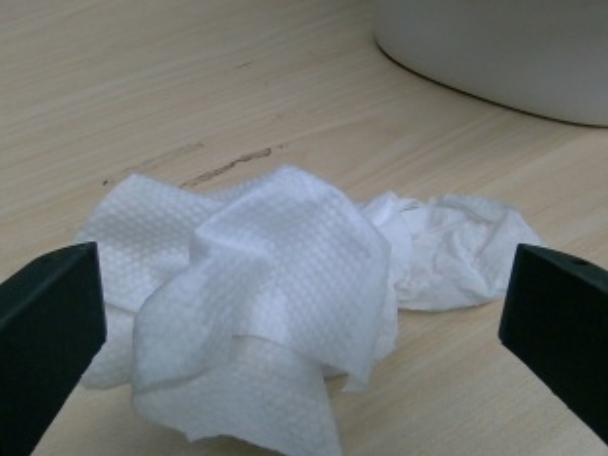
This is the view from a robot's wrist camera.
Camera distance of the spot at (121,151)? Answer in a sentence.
The spot at (121,151) lies at roughly 22.6 centimeters from the camera.

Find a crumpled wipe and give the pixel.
(281,279)

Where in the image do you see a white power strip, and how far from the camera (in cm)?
I'd need a view that shows the white power strip, and this one doesn't.

